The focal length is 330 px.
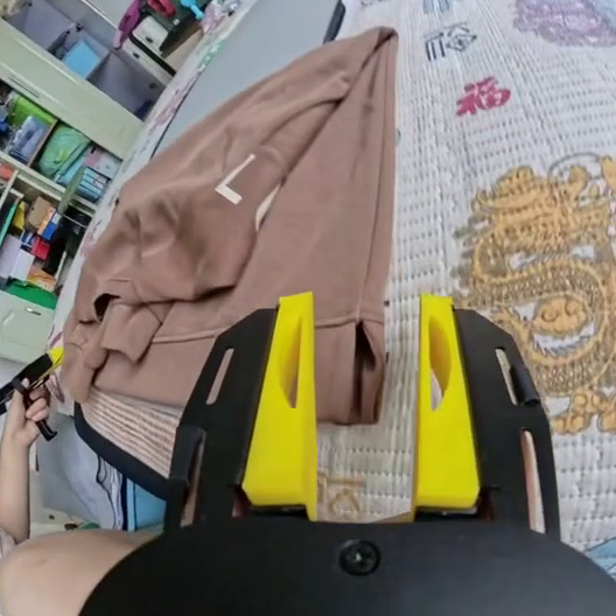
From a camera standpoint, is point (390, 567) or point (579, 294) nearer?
point (390, 567)

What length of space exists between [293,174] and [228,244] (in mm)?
91

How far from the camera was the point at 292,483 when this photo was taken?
0.064m

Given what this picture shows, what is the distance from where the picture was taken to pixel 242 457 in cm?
6.9

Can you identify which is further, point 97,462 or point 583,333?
point 97,462

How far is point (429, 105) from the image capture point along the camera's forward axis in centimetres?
25.5

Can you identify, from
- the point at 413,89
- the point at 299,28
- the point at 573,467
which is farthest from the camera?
the point at 299,28

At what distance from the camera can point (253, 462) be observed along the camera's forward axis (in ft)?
0.224

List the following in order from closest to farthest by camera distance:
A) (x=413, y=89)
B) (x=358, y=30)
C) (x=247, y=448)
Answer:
1. (x=247, y=448)
2. (x=413, y=89)
3. (x=358, y=30)

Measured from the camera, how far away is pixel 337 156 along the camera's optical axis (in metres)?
0.279

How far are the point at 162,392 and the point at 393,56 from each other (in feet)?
1.462

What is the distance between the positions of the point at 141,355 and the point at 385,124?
363 mm

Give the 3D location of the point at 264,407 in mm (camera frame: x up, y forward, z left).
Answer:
(-24, 80, 11)

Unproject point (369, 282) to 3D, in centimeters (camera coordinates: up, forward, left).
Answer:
(1.7, 21.6, -4.0)

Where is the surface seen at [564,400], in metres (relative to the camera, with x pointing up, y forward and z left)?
(-0.049, 0.133, -0.131)

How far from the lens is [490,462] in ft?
0.193

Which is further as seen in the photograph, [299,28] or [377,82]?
[299,28]

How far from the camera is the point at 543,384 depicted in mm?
141

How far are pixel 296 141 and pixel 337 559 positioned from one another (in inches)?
13.48

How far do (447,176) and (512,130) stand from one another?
65mm

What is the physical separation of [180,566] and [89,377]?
0.531 metres

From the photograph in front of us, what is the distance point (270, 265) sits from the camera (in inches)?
10.93

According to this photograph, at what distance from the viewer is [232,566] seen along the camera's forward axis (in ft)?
0.149
